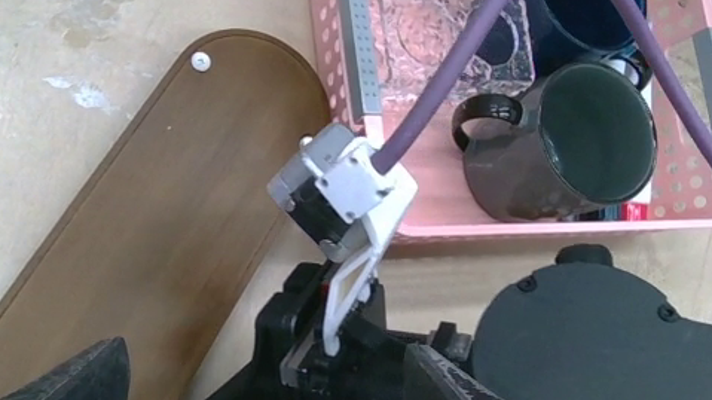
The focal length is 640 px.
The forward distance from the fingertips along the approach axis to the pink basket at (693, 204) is 25.6cm.
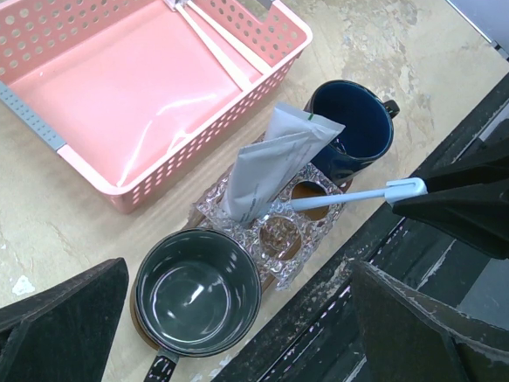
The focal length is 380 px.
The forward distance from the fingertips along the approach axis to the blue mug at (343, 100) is 26.1cm.
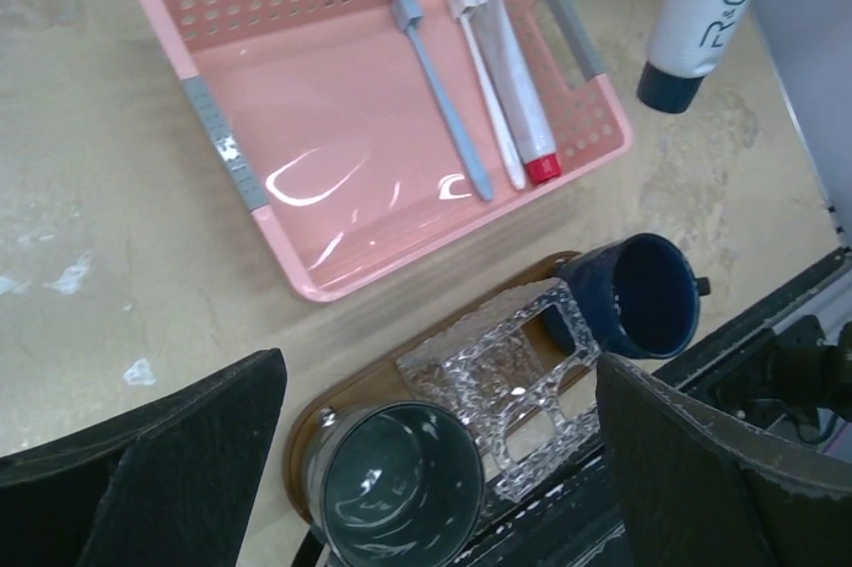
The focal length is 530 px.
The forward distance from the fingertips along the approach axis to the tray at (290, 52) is 31.0cm.
